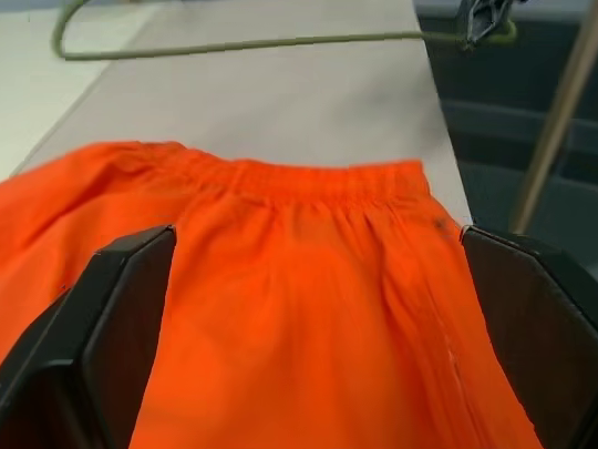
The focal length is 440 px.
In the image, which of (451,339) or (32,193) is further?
(32,193)

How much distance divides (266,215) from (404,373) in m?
0.13

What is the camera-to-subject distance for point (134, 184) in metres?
0.32

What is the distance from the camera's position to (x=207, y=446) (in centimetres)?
18.2

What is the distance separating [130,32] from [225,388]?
0.57 m

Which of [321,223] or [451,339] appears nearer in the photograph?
[451,339]

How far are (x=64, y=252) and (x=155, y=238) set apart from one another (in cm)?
20.1

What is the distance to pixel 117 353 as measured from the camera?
6.9 cm

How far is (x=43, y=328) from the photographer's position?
63 millimetres

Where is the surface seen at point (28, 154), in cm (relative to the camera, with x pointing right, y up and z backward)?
(-25.6, 6.6, -39.6)

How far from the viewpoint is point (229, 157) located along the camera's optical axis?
1.204ft

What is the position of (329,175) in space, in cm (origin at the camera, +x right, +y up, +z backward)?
(2.0, 3.3, -29.5)

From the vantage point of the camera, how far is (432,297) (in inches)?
8.88

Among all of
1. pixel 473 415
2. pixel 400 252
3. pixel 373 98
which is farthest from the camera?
pixel 373 98

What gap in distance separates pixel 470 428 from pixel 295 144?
0.25 meters

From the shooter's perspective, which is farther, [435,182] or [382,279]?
[435,182]

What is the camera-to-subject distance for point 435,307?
0.22 meters

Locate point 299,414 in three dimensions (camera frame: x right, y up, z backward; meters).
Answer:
(0.000, -0.083, -0.191)

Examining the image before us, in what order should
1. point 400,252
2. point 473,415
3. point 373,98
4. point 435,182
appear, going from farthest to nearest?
point 373,98 > point 435,182 > point 400,252 > point 473,415

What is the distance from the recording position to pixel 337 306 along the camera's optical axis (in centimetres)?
21.9

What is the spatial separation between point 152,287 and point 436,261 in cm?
18.3

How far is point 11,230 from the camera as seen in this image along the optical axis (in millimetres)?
290

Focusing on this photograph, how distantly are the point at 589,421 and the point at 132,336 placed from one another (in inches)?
2.88
